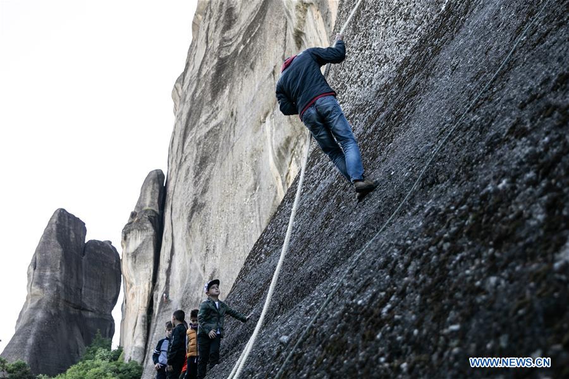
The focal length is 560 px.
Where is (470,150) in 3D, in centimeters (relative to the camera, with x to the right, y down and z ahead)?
(130, -28, 396)

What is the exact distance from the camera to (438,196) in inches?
155

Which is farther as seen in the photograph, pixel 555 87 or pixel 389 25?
pixel 389 25

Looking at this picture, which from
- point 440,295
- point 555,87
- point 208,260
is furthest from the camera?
point 208,260

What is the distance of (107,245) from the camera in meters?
41.2

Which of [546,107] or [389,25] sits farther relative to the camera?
[389,25]

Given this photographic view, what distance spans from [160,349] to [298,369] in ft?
21.8

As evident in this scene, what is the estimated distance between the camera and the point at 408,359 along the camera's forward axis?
2750 millimetres

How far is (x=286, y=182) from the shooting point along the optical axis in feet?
61.0

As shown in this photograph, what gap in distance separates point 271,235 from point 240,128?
14.5 metres

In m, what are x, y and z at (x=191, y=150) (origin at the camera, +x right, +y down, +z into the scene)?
(-4.64, -1.98, 28.22)

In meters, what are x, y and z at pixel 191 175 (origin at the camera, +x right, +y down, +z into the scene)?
(-4.55, -0.67, 27.67)

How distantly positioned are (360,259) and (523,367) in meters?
2.24

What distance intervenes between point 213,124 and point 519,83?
23106mm

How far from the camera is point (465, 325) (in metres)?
2.57

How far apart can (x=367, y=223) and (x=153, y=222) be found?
1154 inches

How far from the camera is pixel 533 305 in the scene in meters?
2.29

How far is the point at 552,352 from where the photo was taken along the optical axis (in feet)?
6.80

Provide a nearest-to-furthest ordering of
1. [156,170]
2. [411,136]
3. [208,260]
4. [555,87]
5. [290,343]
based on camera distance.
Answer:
[555,87], [290,343], [411,136], [208,260], [156,170]

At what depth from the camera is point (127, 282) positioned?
108 ft

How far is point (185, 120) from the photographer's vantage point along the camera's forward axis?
30.0m

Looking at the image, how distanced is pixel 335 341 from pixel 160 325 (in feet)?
82.6

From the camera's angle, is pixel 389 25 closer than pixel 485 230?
No
